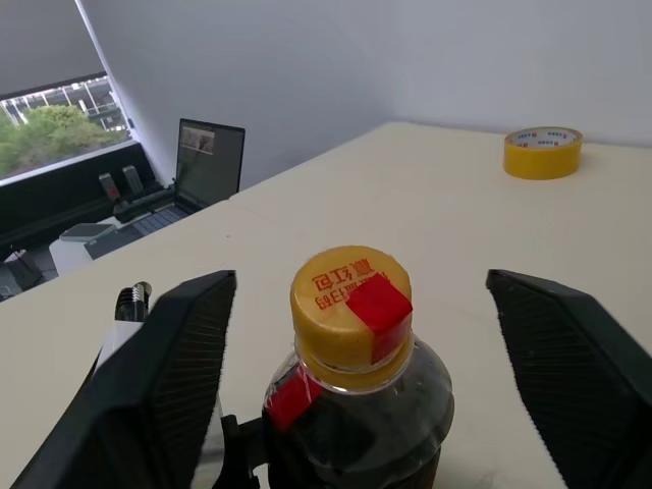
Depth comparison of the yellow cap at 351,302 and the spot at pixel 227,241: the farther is the spot at pixel 227,241.
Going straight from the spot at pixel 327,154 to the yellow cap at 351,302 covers 26.8 inches.
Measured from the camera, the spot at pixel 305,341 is 4.0 inches away.
